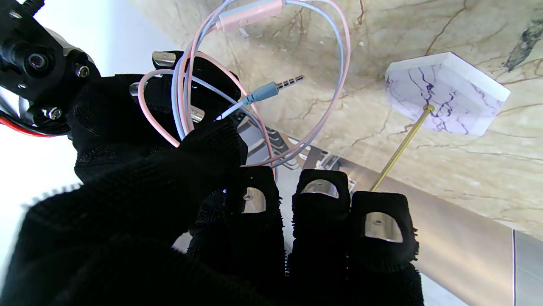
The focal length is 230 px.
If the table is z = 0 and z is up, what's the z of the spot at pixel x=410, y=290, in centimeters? Its height is 15.4 centimetres.
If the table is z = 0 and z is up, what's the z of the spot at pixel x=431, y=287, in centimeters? It's 14.0 centimetres up.
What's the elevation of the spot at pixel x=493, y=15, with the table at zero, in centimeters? It's 0.0 centimetres up.
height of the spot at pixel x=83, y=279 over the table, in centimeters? Its height is 18.7 centimetres.
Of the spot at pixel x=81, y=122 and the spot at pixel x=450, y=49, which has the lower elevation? It's the spot at pixel x=450, y=49.
